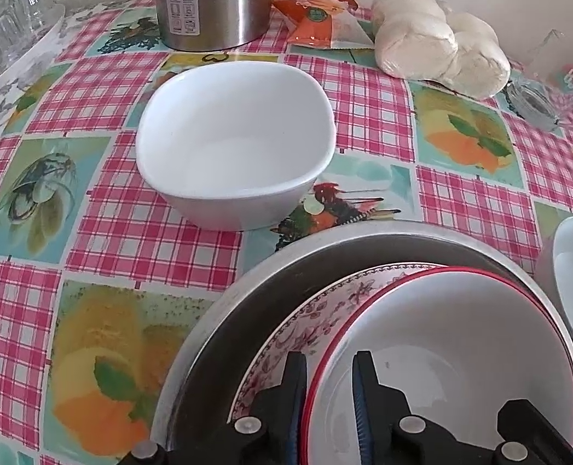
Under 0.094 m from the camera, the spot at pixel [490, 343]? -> no
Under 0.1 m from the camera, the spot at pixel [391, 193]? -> no
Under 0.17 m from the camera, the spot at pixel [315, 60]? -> no
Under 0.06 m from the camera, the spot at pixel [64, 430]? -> no
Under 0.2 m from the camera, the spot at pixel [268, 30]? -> no
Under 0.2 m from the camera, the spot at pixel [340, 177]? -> no
